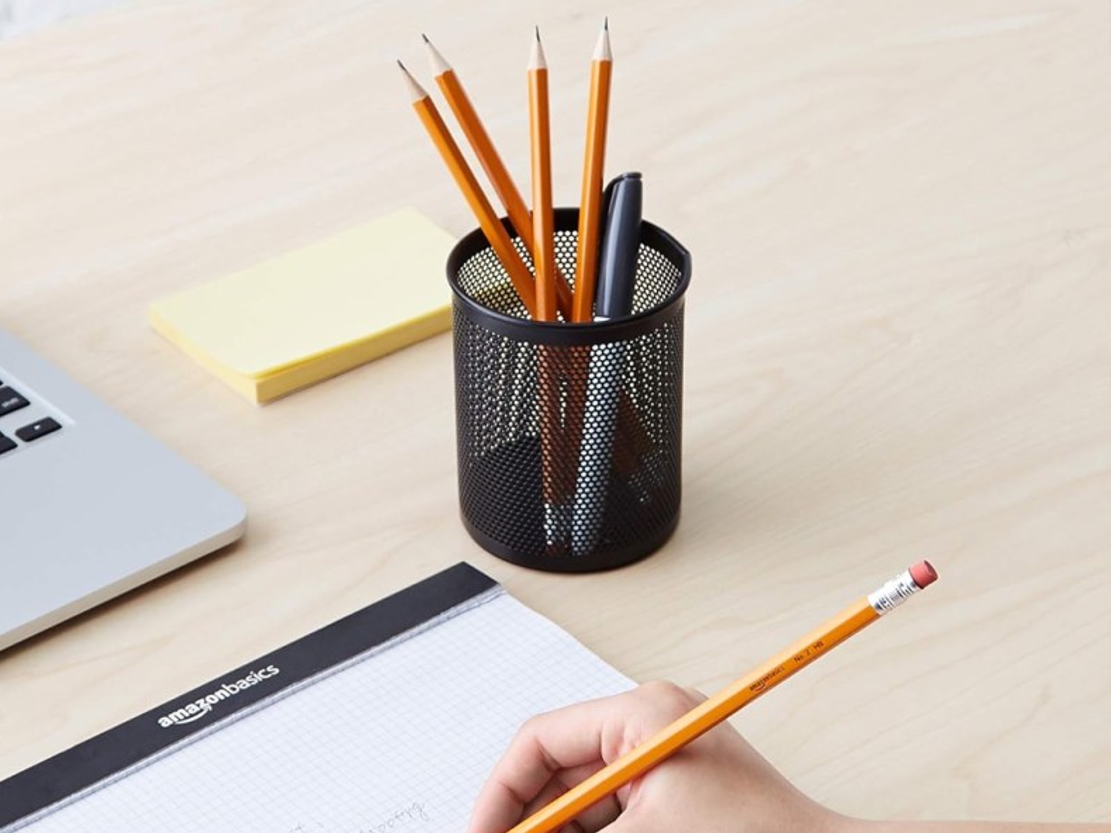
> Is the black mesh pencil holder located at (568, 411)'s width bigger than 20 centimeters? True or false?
False
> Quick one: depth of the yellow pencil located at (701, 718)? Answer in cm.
Somewhere near 74.8 centimeters.
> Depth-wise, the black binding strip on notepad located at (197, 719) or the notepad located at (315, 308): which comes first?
The black binding strip on notepad is closer to the camera.
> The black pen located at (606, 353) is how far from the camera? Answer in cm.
It's roughly 85.4 centimeters from the lens.
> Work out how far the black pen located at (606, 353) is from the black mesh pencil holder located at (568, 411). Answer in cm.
Estimated: 2.3 centimeters.
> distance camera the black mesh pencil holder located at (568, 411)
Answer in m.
Roughly 0.862 meters.
